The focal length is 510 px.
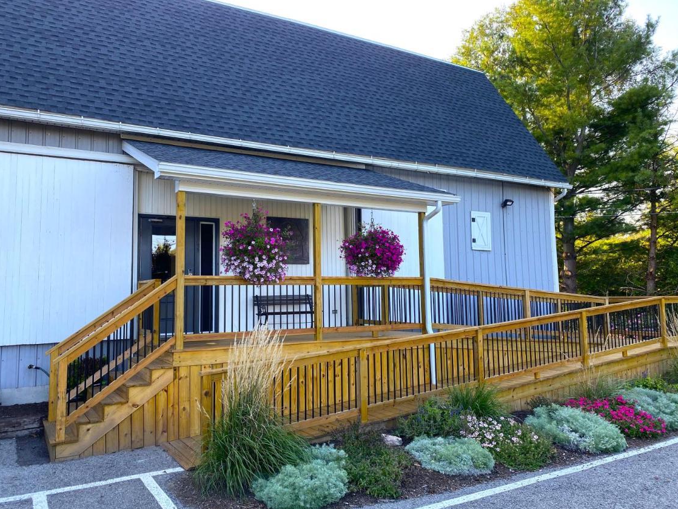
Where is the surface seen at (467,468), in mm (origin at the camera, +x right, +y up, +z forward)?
(1151, -1924, 4598)

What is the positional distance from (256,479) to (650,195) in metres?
17.2

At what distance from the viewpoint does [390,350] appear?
5755 mm

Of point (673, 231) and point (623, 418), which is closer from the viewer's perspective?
point (623, 418)

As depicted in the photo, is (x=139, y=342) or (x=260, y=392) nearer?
(x=260, y=392)

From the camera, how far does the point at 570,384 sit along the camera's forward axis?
701 centimetres

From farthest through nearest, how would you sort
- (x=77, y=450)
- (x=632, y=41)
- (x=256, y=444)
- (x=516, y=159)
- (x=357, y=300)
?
(x=632, y=41)
(x=516, y=159)
(x=357, y=300)
(x=77, y=450)
(x=256, y=444)

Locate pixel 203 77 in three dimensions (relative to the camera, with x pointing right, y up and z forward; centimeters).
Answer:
(-232, 302, 864)

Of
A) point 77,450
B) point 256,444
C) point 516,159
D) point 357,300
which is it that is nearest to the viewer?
point 256,444

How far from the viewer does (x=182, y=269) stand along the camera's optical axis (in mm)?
5791

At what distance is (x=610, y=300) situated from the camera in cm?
1111

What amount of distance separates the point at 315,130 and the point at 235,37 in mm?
2739

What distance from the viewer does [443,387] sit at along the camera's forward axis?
6059mm

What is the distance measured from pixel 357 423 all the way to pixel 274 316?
9.63 feet

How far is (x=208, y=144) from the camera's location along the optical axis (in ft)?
25.9

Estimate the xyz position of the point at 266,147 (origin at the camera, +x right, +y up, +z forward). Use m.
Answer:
(-1.18, 1.74, 8.21)

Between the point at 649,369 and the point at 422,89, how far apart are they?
7.51 m

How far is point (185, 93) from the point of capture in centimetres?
813

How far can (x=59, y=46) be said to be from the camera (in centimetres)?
748

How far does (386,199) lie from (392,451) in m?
3.73

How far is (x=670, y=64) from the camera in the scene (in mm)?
16939

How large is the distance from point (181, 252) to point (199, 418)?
77.0 inches

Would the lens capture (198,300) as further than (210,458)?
Yes
